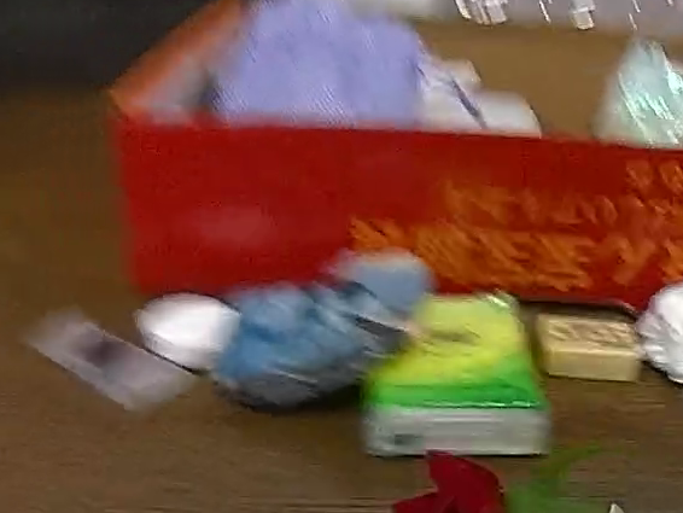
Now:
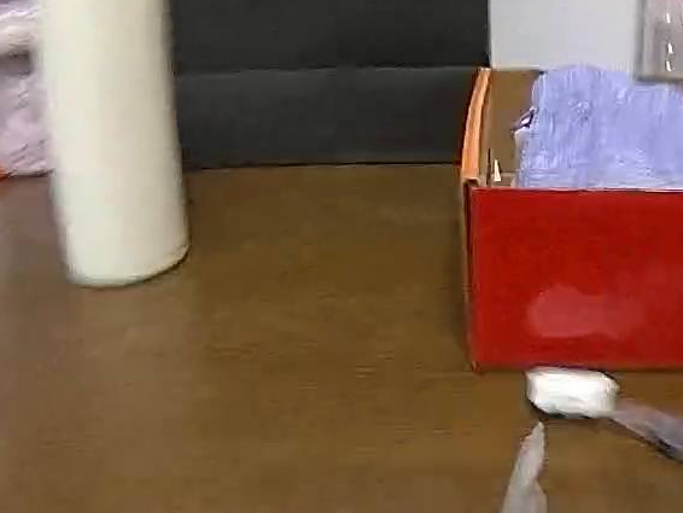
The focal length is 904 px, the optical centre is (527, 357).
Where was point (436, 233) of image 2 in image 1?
hidden
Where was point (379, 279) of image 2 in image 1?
[96, 207]
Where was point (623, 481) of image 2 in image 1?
[222, 407]
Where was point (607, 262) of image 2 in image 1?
[250, 192]
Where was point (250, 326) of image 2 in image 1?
out of view
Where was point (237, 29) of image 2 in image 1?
out of view
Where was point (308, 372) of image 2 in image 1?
out of view
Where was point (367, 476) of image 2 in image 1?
out of view
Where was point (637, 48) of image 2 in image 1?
out of view
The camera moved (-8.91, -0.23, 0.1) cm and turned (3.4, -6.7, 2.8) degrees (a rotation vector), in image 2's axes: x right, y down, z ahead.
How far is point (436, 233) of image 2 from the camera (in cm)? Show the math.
Match in image 1: hidden, so can't triangulate
Depth by eye ≈ 45.3 cm
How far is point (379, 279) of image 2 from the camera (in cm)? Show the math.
Match in image 1: (96, 207)
Lens distortion: too large to triangulate
Depth by eye ≈ 40.0 cm
